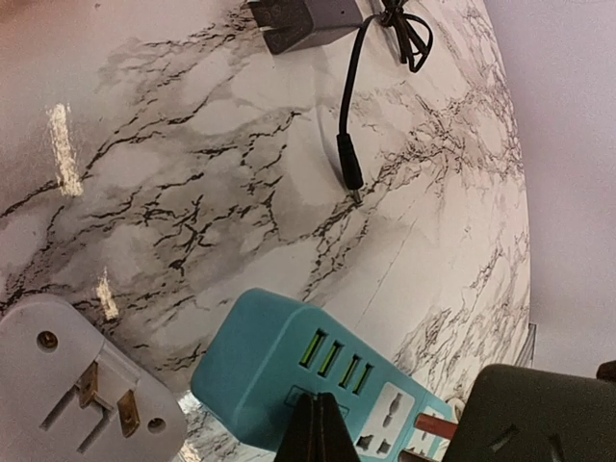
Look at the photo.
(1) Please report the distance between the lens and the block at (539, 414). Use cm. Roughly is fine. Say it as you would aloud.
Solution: Six centimetres
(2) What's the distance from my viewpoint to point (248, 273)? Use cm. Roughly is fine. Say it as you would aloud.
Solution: Twelve centimetres
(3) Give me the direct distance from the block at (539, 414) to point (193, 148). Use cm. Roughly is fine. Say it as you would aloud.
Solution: Thirteen centimetres
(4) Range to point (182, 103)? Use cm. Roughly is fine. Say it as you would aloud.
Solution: Ten centimetres
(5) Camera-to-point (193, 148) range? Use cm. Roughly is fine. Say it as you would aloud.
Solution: Ten centimetres
